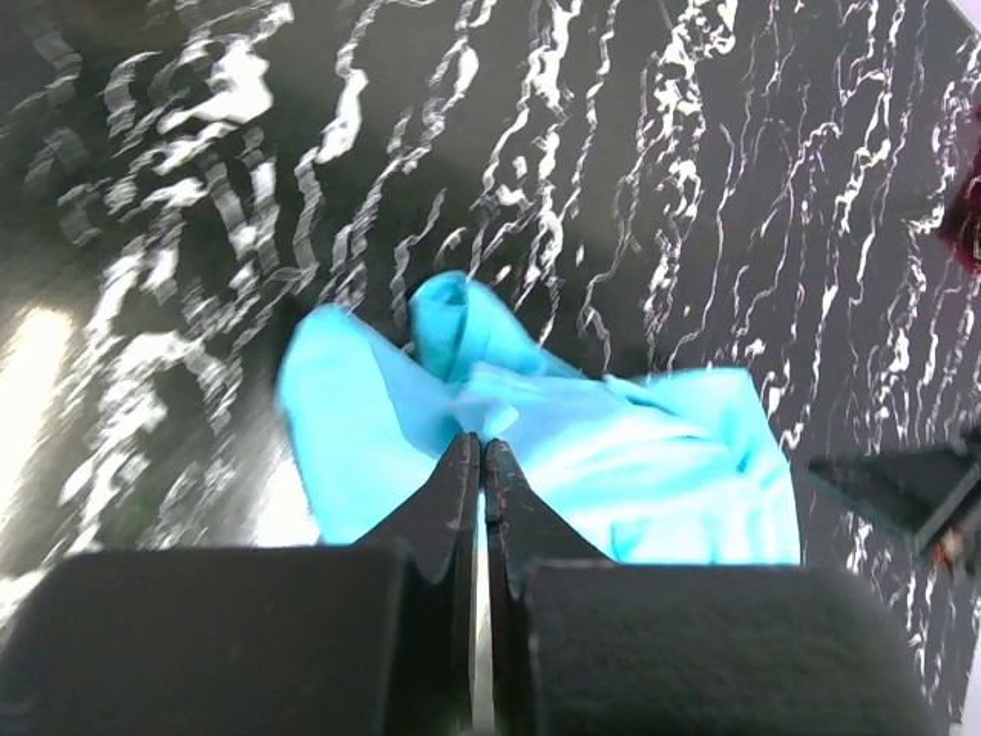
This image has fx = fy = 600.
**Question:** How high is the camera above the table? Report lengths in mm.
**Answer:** 330 millimetres

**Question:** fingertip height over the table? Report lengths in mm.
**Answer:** 197 millimetres

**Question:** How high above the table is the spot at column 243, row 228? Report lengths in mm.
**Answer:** 0 millimetres

